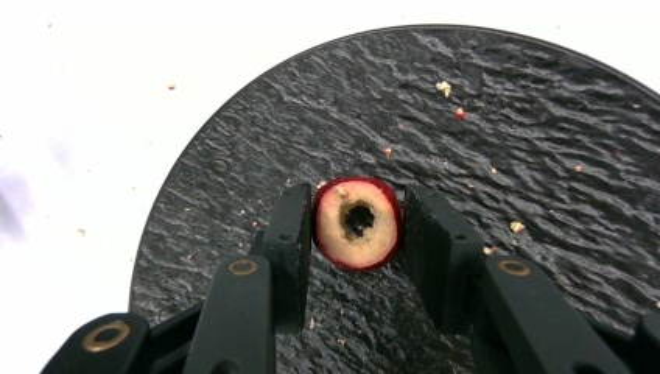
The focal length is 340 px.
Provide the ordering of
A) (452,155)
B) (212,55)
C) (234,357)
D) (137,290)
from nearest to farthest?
(234,357), (452,155), (137,290), (212,55)

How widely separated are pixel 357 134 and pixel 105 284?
149 millimetres

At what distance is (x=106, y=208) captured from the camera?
17.6 cm

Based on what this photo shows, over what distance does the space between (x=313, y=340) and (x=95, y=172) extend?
0.483 ft

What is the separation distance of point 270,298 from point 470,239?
1.65 inches

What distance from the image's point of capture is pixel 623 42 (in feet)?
0.382

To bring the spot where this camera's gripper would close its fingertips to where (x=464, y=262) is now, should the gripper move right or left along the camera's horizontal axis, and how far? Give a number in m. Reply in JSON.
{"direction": "right", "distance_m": 0.019}

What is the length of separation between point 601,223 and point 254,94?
12.4 centimetres

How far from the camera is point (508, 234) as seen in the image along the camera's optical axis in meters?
0.110

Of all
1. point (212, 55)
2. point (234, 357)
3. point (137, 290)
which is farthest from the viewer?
point (212, 55)

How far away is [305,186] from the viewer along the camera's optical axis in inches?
4.03

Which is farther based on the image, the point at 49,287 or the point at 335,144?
the point at 49,287

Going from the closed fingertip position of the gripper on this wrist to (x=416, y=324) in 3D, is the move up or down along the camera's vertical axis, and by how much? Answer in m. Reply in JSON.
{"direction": "down", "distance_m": 0.040}

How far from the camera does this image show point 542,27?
125 mm

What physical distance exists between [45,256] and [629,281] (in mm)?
258

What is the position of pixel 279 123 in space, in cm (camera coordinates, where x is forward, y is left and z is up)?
(13.2, 1.9, 2.5)

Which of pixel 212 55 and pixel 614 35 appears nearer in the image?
pixel 614 35

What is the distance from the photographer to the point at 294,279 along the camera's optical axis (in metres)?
0.072

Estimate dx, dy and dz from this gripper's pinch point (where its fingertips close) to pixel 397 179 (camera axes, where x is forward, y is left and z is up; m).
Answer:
(0.010, -0.016, 0.011)

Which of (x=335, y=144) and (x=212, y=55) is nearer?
(x=335, y=144)

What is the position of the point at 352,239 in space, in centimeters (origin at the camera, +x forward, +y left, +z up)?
(8.7, -0.6, -1.3)

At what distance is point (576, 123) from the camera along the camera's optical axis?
0.334 ft

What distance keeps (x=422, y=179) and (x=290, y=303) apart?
0.068 metres

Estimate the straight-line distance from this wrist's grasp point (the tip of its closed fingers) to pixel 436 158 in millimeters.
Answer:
35

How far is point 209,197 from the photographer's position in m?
0.137

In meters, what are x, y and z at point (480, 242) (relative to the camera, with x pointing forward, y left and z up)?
(0.069, -0.031, -0.011)

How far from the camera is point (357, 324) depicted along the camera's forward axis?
0.123 meters
